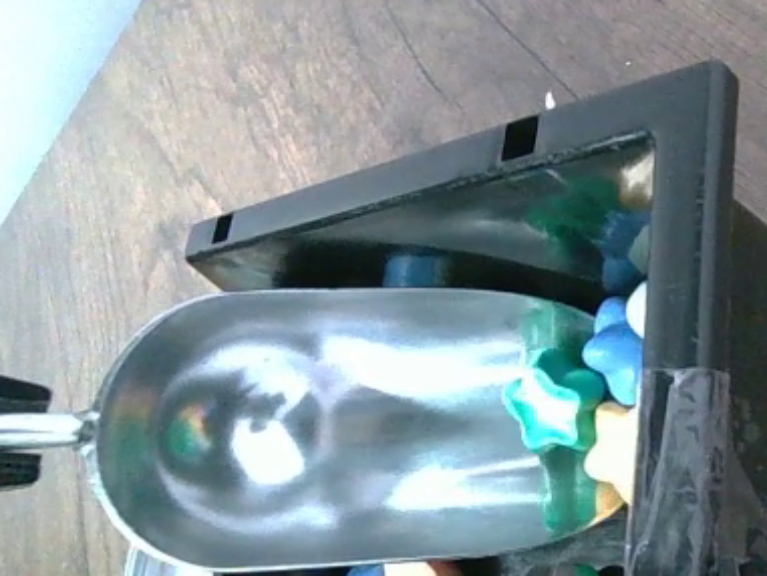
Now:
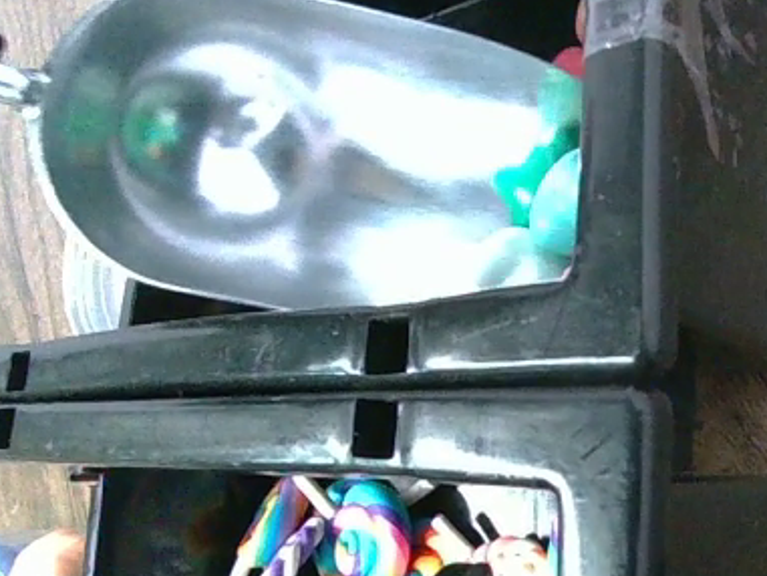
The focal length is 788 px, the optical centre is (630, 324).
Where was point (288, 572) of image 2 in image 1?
out of view
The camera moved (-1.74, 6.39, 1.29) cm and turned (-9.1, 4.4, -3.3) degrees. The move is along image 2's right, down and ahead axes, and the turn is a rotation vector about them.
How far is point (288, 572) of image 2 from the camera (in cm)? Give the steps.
Same point in image 1: out of view, so can't triangulate
Depth ≈ 16.7 cm
